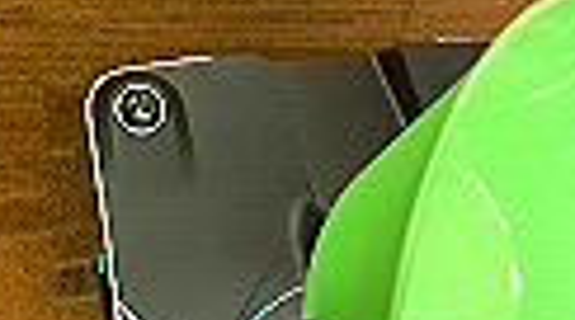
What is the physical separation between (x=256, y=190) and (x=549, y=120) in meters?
0.325

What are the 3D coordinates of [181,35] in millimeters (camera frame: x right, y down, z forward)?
(-200, -235, 787)

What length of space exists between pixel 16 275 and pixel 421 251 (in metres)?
0.660

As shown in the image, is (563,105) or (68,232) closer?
(563,105)

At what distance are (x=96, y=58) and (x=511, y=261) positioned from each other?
716 mm

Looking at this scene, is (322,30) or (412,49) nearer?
(412,49)

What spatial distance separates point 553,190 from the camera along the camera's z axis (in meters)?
0.185

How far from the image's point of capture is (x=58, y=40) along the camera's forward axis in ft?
2.301

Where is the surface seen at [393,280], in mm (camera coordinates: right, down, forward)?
(25, 29, 105)

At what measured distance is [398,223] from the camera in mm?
111

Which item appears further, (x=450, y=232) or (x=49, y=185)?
(x=49, y=185)

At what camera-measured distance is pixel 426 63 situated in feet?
1.999

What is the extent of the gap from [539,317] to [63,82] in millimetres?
726

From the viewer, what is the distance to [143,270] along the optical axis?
0.410 meters

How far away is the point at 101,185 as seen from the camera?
0.423 meters

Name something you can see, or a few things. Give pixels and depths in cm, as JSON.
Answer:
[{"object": "bright green bowl", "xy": [516, 195], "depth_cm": 18.5}]

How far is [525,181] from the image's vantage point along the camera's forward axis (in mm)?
184

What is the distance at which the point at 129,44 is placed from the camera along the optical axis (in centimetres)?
74.5
